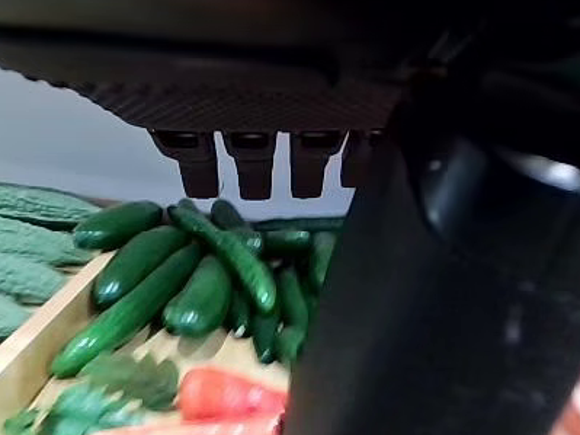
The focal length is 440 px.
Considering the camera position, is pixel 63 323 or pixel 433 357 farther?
pixel 63 323

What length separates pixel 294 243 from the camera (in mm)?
492

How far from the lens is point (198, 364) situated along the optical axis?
34.1 centimetres

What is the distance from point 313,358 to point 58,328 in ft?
1.024

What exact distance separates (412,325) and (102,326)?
13.20 inches

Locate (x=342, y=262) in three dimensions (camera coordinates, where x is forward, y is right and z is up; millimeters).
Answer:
(64, 8, -7)

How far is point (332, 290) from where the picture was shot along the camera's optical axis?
2.61 inches

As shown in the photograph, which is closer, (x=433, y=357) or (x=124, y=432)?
(x=433, y=357)

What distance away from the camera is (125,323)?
0.352 meters

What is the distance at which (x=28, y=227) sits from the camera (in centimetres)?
48.2

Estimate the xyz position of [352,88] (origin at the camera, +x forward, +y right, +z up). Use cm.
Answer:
(6.5, 0.9, 1.8)

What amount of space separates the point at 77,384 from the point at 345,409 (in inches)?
11.35

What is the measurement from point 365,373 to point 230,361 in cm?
31.2

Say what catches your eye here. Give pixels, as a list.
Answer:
- cucumbers (189,285)

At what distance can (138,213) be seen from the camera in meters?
0.479

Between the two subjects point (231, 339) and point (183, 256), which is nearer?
point (231, 339)

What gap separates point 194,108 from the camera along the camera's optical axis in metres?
0.078

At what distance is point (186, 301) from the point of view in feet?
1.200
